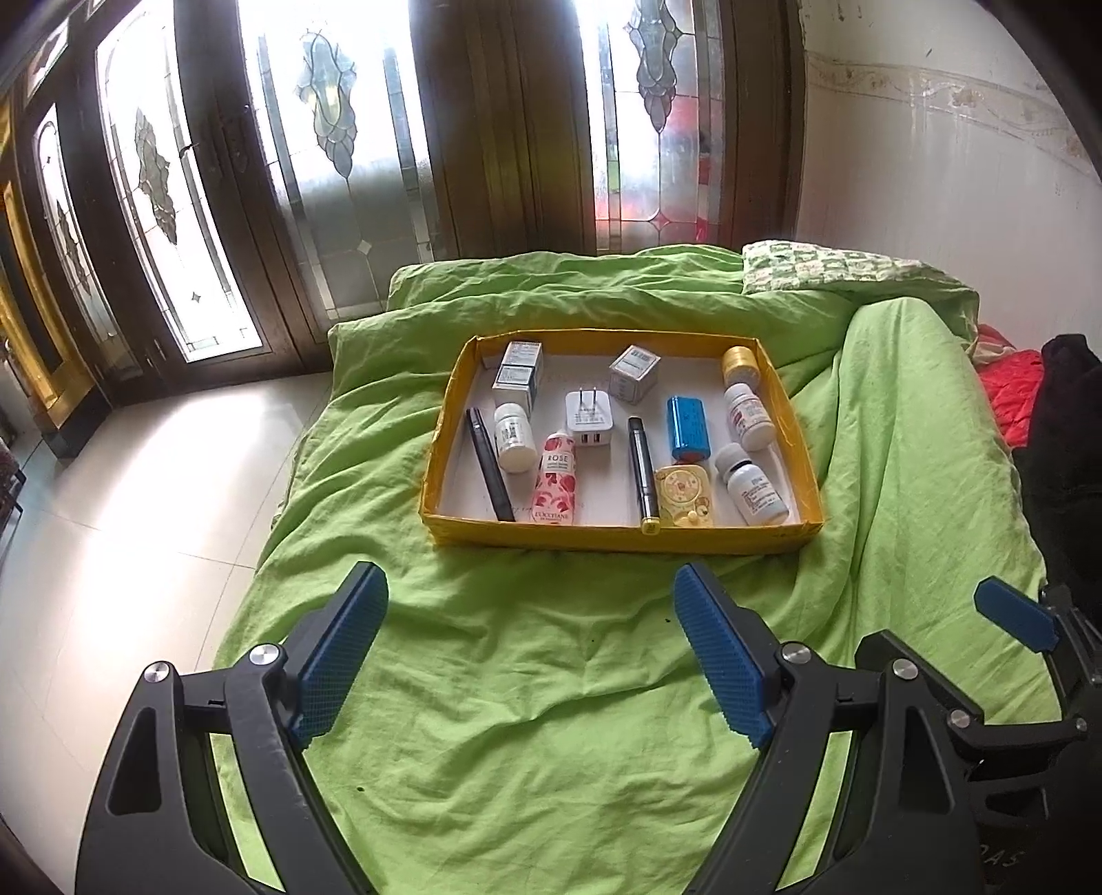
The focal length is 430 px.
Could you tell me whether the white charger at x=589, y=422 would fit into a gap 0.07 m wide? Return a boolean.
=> True
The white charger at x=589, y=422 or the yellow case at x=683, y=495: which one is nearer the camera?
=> The yellow case
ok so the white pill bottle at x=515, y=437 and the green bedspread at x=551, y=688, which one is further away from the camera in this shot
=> The white pill bottle
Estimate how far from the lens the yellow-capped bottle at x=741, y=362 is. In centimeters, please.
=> 38.1 cm
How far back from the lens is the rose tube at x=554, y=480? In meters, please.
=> 0.343 m
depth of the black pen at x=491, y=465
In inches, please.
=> 14.2 in
